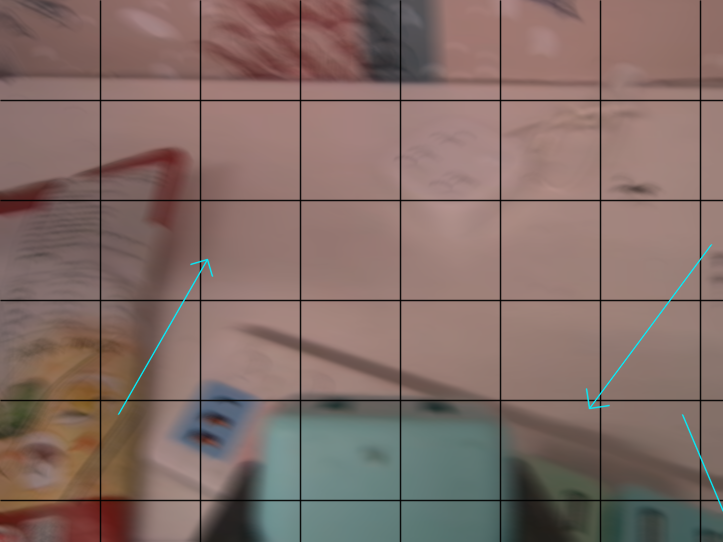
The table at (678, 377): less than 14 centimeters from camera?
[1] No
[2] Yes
1
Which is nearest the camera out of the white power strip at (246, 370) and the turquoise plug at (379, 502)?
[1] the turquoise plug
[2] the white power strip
1
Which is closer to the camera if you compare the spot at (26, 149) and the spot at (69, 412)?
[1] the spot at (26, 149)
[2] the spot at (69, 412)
2
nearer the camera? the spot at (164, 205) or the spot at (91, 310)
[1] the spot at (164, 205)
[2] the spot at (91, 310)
2
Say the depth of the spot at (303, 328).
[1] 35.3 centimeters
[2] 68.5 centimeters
1
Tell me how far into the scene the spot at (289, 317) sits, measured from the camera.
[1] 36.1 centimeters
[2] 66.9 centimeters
1
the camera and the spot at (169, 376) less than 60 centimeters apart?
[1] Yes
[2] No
1
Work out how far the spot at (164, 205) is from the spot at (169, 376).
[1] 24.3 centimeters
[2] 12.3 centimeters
2
